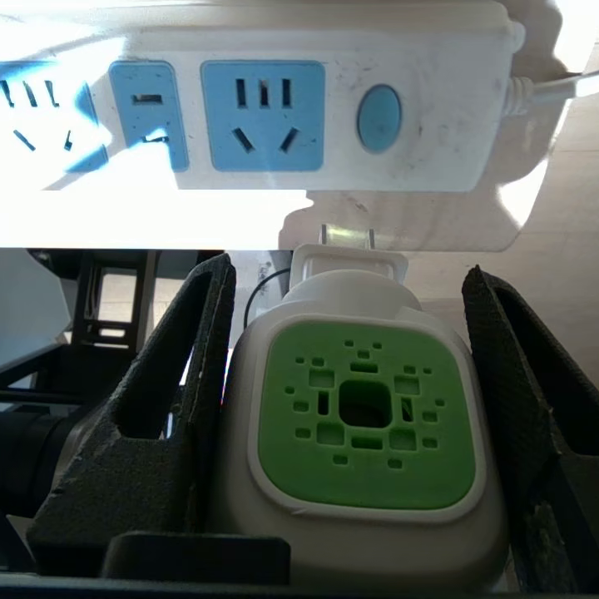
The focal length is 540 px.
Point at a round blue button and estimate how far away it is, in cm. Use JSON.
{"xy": [381, 106], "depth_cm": 15.8}
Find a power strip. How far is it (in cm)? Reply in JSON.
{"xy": [266, 94], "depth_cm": 15.4}
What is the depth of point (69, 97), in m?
0.154
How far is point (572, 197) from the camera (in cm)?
112.1
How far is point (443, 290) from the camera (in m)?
1.316
